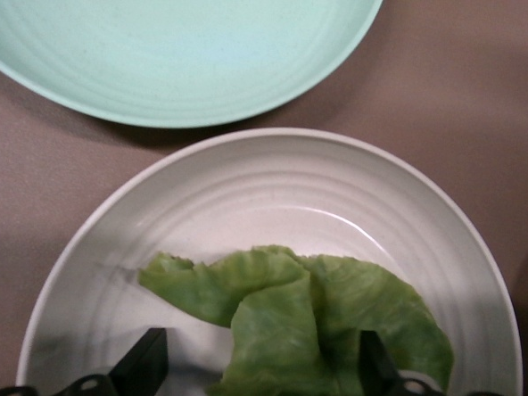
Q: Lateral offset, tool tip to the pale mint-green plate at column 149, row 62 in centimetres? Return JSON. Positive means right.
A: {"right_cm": -5.0}
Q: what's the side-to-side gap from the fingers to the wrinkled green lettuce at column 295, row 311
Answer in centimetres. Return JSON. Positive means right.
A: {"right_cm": 1.4}
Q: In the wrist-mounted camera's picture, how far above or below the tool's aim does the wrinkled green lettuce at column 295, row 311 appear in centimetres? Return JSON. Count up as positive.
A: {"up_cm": 2.9}
